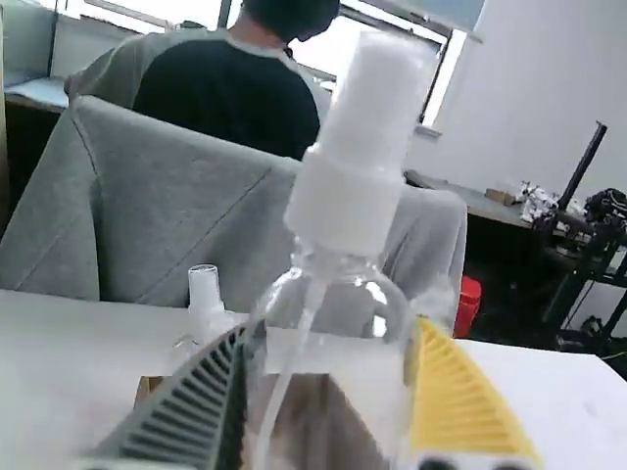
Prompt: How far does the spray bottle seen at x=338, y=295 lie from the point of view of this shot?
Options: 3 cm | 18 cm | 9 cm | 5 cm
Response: 9 cm

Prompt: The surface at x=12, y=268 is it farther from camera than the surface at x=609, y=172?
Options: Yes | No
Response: No

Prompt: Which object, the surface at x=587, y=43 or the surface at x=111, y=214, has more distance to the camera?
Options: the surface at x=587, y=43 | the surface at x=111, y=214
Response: the surface at x=587, y=43

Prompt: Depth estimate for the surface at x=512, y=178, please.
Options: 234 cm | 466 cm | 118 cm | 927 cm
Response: 234 cm

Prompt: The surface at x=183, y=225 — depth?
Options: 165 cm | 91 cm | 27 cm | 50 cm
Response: 50 cm

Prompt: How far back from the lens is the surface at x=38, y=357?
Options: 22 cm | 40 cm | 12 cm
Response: 40 cm

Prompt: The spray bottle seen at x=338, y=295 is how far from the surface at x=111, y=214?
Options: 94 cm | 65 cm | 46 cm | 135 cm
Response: 46 cm

